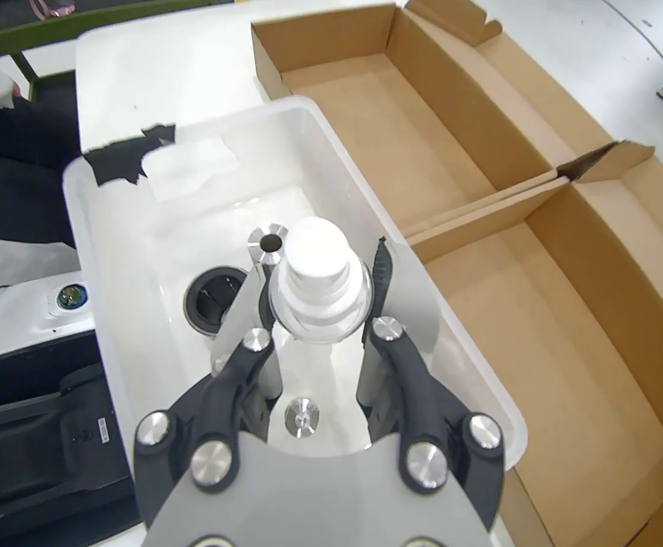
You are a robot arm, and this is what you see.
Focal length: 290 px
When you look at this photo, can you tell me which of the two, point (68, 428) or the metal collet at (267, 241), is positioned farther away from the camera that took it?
point (68, 428)

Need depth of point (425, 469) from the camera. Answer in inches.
2.2 inches

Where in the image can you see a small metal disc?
(302, 415)

